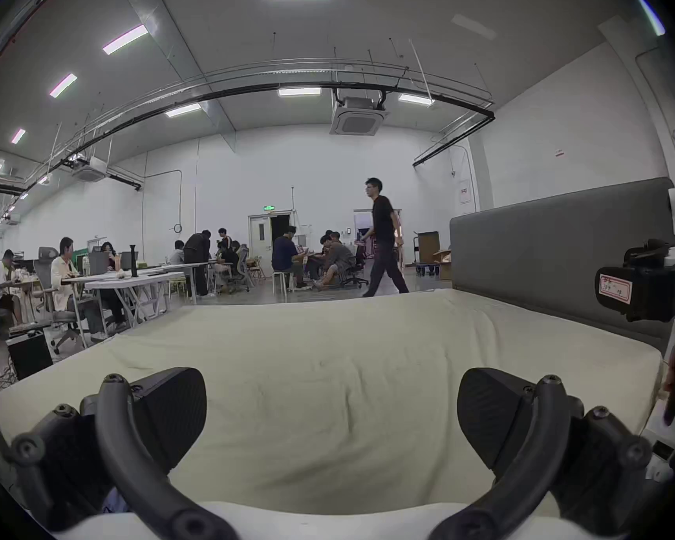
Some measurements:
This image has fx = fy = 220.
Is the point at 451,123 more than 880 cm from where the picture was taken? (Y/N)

N.

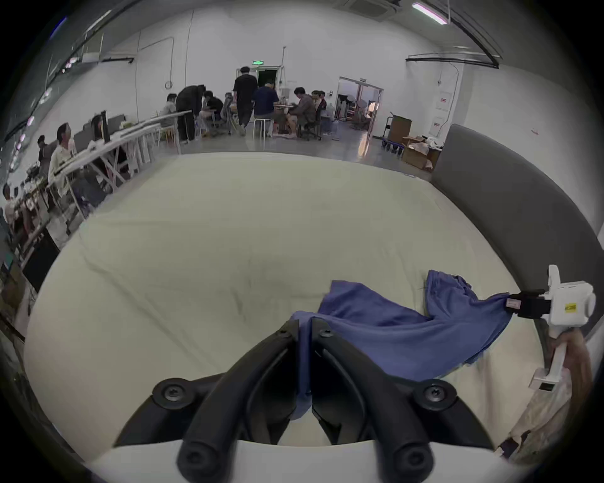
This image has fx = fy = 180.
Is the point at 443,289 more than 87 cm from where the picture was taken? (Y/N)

N.

